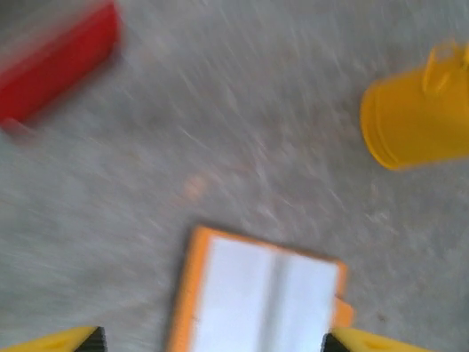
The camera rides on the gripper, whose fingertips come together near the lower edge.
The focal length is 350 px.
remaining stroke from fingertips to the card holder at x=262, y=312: 0.141 m
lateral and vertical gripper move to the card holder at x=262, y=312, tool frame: right: 0.038 m, down: 0.114 m
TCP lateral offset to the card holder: right: 0.038 m
